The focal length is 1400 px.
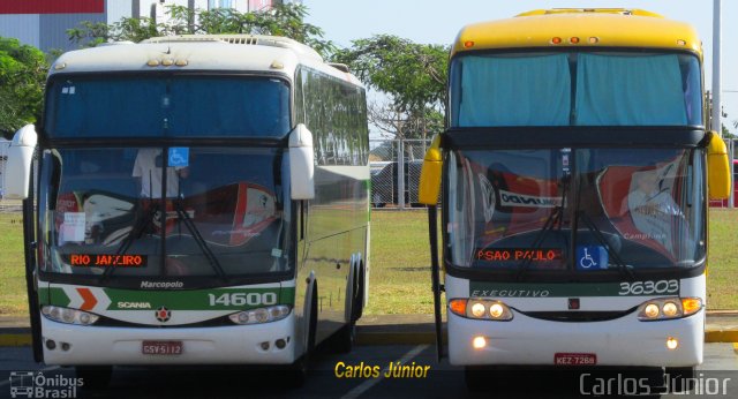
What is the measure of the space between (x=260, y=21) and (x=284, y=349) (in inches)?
956

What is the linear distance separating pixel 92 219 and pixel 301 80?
7.84 ft

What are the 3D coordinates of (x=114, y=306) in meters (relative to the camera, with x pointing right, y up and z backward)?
(-2.19, -0.92, -12.04)

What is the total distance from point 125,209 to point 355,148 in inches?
219

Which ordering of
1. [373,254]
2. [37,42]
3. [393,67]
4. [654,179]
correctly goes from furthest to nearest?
[37,42]
[393,67]
[373,254]
[654,179]

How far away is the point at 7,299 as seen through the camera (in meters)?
21.1

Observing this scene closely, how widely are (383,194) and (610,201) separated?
3965 centimetres

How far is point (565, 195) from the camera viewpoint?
462 inches

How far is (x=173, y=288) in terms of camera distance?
12.0m

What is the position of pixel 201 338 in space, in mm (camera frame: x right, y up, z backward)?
(-1438, -1191, -11969)

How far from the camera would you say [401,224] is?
42.6m

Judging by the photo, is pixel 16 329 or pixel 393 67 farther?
pixel 393 67

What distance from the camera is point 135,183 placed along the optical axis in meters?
12.2

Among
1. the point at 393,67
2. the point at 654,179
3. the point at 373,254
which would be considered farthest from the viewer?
the point at 393,67

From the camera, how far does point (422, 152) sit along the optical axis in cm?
5066

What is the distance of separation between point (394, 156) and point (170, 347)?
38.5m

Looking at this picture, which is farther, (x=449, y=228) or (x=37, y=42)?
(x=37, y=42)

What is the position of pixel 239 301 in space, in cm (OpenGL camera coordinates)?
(-112, -88, -1203)

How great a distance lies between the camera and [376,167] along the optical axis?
5388 cm

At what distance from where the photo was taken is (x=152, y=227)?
12.2 metres

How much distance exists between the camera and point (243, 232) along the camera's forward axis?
1220 cm

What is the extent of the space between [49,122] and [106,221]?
3.49 feet
